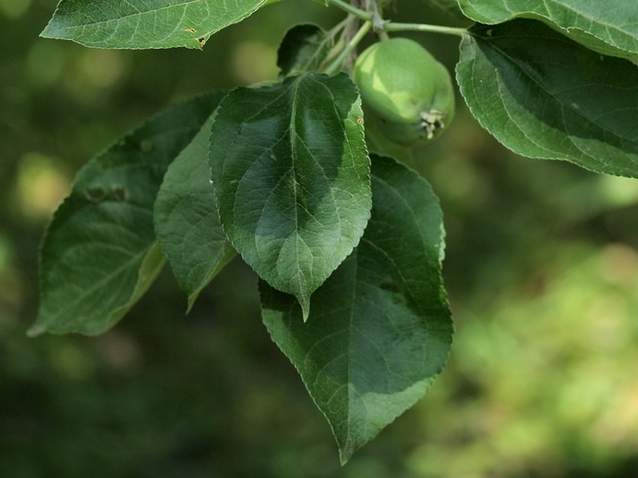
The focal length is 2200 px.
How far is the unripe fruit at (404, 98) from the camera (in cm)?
60.5
